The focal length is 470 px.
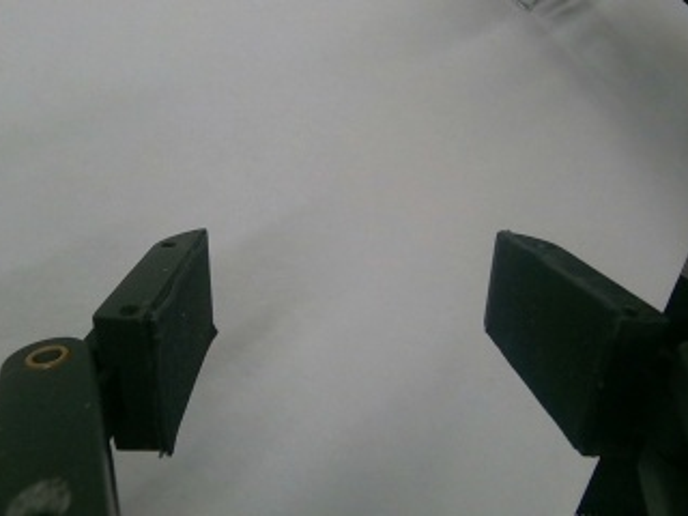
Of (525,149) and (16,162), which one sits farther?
(525,149)

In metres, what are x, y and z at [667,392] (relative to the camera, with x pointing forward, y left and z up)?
(0.074, -0.049, -0.020)

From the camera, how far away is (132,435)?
0.07m

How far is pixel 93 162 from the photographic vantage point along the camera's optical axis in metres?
0.15

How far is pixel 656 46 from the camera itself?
389mm

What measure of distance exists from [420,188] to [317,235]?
60 mm

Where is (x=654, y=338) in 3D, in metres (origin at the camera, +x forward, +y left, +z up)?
(0.076, -0.048, -0.012)

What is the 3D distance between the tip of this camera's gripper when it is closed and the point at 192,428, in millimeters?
67

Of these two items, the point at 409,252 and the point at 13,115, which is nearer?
the point at 13,115

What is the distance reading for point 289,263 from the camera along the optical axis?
0.17m

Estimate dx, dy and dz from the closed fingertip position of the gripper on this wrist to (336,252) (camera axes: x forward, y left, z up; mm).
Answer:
(66, 3, 4)

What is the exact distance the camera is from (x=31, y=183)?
138mm

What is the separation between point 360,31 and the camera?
0.800 ft

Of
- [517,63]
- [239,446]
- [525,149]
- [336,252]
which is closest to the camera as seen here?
[239,446]

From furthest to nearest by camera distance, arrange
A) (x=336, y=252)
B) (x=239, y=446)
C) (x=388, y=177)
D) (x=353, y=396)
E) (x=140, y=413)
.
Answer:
(x=388, y=177) > (x=336, y=252) > (x=353, y=396) > (x=239, y=446) > (x=140, y=413)

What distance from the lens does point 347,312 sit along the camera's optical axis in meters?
0.17

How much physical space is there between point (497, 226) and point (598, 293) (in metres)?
0.15

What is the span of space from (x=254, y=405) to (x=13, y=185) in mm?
101

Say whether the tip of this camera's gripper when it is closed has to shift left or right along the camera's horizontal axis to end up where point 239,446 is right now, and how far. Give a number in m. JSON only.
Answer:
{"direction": "left", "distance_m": 0.030}

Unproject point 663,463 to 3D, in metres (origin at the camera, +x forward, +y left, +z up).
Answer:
(0.074, -0.047, -0.031)

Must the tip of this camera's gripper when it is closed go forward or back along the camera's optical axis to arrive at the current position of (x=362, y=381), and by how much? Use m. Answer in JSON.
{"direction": "forward", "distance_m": 0.047}

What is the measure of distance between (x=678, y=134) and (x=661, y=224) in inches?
3.96

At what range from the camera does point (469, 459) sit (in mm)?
165

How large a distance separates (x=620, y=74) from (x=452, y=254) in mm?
242

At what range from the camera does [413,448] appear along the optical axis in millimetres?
157

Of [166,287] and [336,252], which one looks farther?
[336,252]

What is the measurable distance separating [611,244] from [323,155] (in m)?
0.16
